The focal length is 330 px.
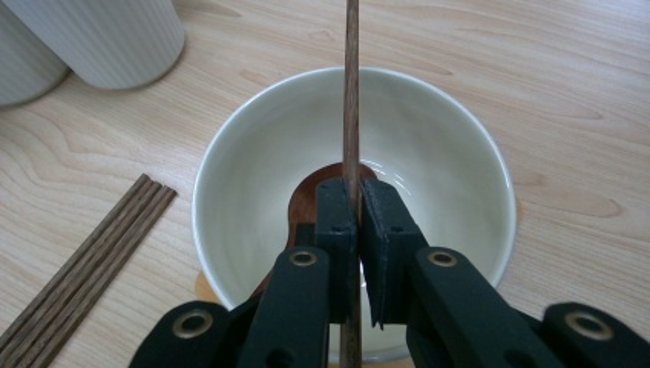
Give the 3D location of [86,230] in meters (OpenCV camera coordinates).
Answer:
(-0.143, 0.028, 0.199)

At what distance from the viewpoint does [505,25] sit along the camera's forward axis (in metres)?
0.253

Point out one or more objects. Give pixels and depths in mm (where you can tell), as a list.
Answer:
- white bowl [460, 144]: 143 mm
- single chopstick [351, 92]
- brown spoon [307, 201]: 160 mm

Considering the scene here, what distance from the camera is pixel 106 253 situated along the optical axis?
190 mm

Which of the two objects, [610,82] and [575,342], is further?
[610,82]

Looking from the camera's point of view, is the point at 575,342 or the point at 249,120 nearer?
the point at 575,342

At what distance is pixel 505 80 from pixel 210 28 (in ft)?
0.751

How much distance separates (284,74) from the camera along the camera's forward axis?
244 millimetres

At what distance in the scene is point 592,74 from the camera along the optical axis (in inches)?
8.98

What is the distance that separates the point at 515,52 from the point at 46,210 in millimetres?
334

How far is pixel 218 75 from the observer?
24.7 cm

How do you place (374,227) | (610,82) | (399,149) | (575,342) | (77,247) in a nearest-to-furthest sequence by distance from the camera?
(575,342), (374,227), (399,149), (77,247), (610,82)

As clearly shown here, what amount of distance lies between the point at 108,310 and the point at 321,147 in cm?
14.4

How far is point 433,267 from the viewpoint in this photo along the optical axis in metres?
0.068

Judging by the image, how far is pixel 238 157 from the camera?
0.488ft

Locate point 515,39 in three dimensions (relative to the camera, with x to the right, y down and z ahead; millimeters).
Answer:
(143, -108, 246)

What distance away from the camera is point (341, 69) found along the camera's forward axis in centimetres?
15.1
